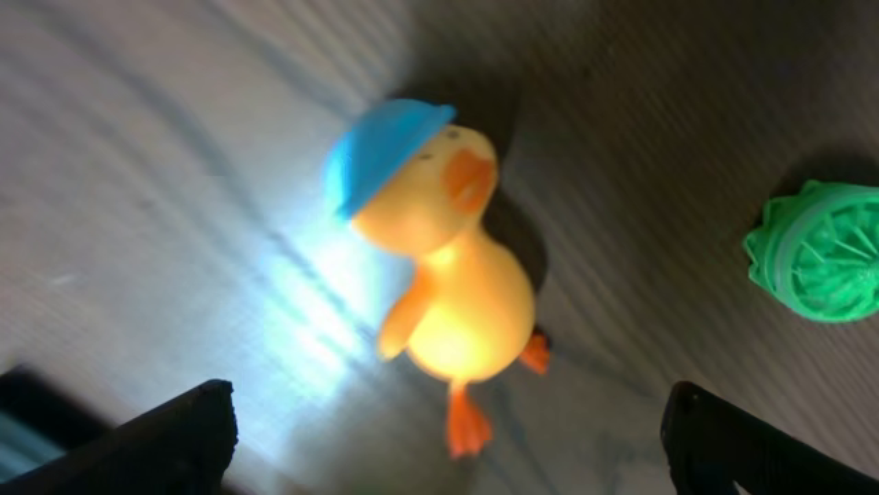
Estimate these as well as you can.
Since the yellow duck @ [409, 164] won't move, the green round toy @ [813, 246] must go to the left in the image to meet it.
Looking at the image, the green round toy @ [813, 246] is positioned relative to the yellow duck @ [409, 164] in this vertical direction: down.
